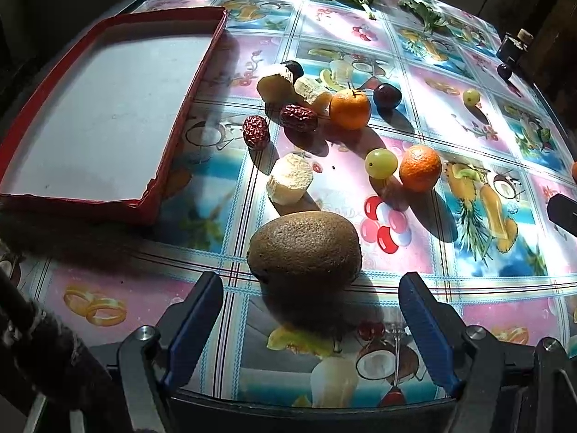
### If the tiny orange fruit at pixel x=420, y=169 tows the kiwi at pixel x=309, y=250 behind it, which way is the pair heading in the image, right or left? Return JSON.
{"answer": "right"}

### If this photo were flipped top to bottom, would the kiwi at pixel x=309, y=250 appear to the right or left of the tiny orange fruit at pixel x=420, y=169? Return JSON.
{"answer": "left"}

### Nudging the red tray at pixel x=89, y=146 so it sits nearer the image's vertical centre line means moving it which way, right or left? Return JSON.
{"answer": "right"}

